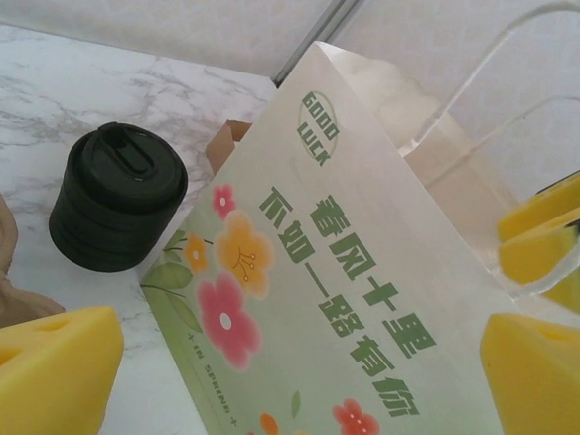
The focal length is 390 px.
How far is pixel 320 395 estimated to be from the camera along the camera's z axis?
0.735 ft

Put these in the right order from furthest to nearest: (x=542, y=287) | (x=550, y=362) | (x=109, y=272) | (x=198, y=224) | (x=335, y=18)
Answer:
(x=335, y=18) → (x=109, y=272) → (x=198, y=224) → (x=542, y=287) → (x=550, y=362)

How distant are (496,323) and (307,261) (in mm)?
128

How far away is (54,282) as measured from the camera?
0.308 metres

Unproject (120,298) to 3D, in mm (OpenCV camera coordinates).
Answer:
(-144, 69, 333)

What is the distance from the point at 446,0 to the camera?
614mm

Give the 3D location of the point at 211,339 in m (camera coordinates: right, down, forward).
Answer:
(-0.058, 0.089, 0.289)

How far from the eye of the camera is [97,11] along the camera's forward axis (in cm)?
49.7

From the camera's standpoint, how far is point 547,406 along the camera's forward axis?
71mm

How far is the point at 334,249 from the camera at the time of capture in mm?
197

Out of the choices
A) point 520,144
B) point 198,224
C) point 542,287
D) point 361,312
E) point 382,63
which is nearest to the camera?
point 542,287

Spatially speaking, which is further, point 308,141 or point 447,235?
point 308,141

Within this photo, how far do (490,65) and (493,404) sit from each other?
0.577 meters

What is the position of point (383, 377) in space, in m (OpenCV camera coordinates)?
(0.047, 0.080, 0.194)

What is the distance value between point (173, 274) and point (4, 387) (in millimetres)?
252

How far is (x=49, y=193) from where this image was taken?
349mm

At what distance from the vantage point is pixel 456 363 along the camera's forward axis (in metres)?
0.168

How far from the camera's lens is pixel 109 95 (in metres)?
0.466

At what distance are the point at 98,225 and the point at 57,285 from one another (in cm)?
6.5

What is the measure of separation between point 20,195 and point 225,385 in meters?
0.235

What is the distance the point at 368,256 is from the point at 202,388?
20.5cm

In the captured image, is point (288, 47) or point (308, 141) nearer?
point (308, 141)

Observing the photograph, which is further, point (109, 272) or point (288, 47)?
point (288, 47)
